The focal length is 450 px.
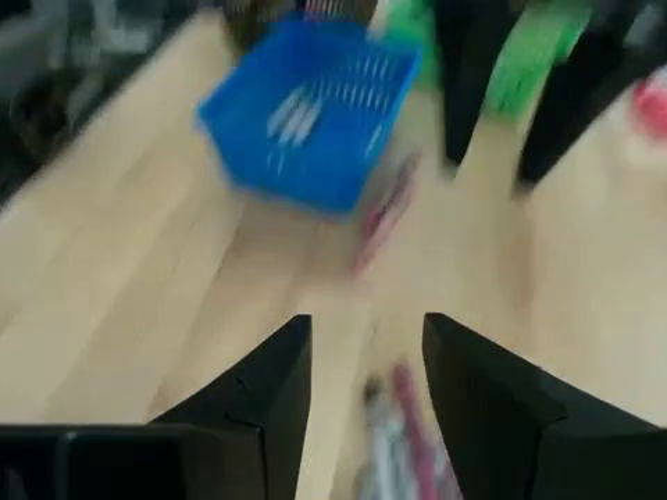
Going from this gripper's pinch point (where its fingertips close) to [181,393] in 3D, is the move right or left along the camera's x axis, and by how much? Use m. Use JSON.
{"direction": "left", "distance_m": 0.084}

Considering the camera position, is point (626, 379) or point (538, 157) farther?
point (626, 379)

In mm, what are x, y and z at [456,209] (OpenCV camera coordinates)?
(86, -29, 316)

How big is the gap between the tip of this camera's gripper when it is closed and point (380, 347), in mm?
138

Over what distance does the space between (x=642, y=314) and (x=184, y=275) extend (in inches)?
10.79

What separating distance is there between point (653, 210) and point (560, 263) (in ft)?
0.342

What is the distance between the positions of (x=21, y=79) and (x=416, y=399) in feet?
1.020

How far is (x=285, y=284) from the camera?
26.5 centimetres

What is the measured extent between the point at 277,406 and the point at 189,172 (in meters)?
0.282

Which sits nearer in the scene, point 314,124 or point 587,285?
point 587,285

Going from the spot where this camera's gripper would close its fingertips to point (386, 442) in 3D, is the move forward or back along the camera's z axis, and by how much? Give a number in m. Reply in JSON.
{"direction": "forward", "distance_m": 0.095}

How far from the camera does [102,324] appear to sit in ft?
0.786

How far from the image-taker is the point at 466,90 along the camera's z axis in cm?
19.1

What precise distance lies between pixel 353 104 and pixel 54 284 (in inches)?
10.40

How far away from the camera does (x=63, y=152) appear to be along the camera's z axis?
32.6cm

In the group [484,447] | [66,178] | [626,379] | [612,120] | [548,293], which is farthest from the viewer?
[612,120]

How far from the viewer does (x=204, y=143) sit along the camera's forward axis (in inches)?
13.56

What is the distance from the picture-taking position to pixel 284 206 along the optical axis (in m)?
0.306

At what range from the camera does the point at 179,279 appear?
0.860 ft

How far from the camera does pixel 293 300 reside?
25.8 cm

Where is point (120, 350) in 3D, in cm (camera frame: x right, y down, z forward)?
(-11.0, 5.2, 23.0)

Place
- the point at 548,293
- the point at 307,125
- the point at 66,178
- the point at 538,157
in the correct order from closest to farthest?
the point at 538,157 → the point at 548,293 → the point at 66,178 → the point at 307,125

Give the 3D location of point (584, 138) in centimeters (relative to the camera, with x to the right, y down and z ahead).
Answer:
(21.4, -9.5, 38.2)

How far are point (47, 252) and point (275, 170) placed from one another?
146 mm

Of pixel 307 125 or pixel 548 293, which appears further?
pixel 307 125

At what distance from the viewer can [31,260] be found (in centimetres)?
26.3

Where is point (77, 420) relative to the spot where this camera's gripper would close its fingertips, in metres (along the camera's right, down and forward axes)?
(-0.129, 0.060, 0.098)
